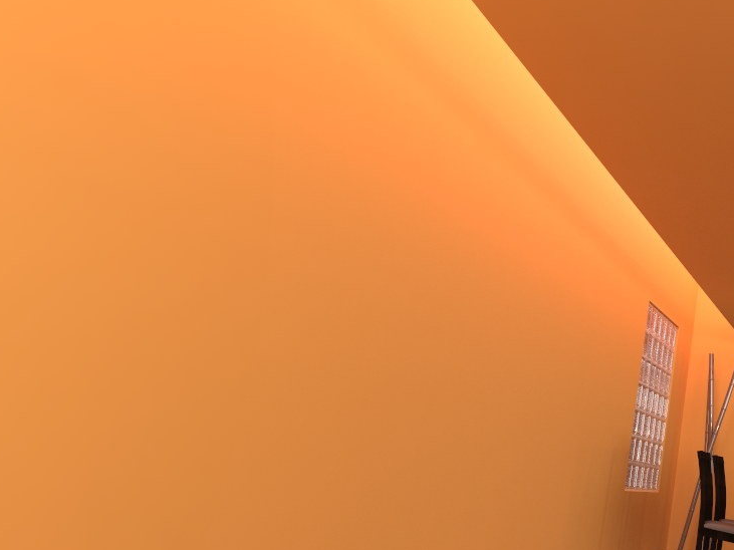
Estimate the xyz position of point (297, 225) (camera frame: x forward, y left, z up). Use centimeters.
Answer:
(237, 18, 13)

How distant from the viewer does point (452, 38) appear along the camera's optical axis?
3067mm

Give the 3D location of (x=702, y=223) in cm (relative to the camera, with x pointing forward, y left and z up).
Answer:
(383, -144, 22)

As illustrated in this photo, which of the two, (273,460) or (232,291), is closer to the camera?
(232,291)

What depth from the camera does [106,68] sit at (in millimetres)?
1749

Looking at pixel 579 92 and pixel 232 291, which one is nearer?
pixel 232 291

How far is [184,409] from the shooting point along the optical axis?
2.04m

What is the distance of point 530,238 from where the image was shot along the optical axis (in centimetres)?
391

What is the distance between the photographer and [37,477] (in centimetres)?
170

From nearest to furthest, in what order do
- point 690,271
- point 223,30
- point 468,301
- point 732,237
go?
1. point 223,30
2. point 468,301
3. point 732,237
4. point 690,271

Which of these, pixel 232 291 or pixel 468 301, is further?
pixel 468 301

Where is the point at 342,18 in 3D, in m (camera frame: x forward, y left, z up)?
(2.46, 0.07, 0.72)

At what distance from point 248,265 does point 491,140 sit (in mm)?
1547

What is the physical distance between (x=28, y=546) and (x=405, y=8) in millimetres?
1879

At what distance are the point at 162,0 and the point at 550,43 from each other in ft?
3.44

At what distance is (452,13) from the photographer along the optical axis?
3.05 meters

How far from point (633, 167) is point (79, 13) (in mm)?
2192

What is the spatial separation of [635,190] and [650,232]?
2.41 meters

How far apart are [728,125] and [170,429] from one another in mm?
1864

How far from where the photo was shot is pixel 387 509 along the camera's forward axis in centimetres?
296

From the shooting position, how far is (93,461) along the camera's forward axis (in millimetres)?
1821

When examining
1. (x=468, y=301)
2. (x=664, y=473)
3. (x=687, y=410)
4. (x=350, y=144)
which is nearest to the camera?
(x=350, y=144)

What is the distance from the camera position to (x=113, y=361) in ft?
6.05
